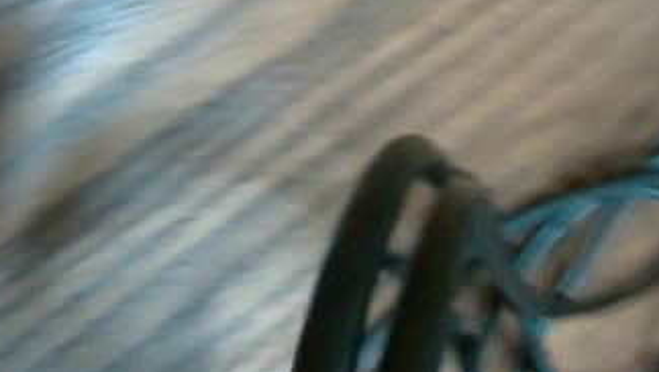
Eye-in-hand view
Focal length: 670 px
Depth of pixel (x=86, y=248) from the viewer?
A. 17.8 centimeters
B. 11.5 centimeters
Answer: B.
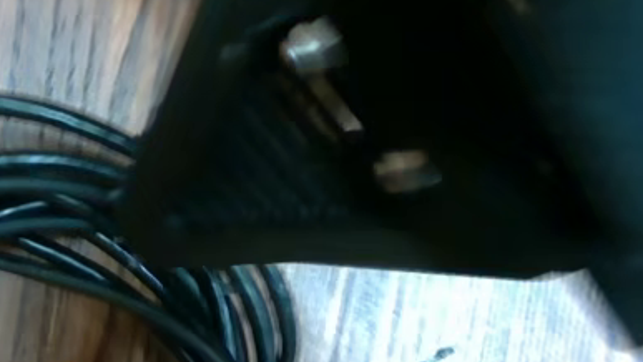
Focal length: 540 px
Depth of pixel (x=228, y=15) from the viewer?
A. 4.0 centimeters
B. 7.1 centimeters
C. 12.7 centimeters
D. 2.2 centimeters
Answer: B.
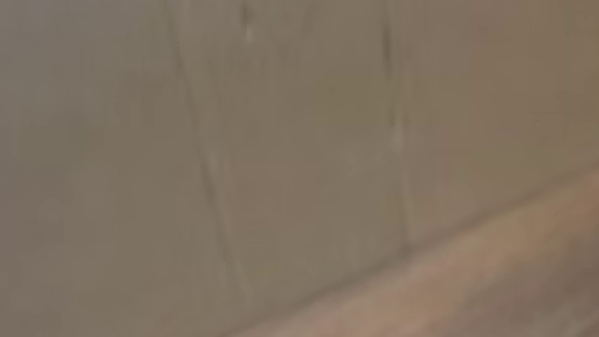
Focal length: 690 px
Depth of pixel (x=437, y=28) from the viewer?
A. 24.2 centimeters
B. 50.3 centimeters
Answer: B.
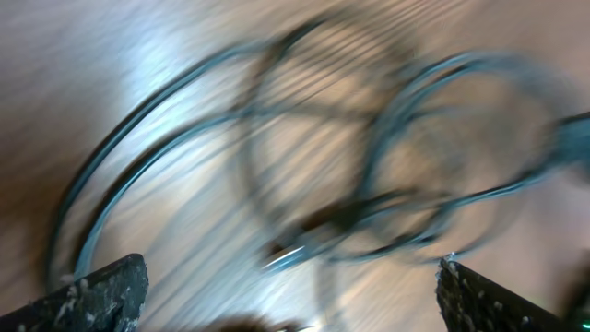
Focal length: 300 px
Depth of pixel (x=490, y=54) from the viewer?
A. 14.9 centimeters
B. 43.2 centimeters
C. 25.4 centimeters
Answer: C.
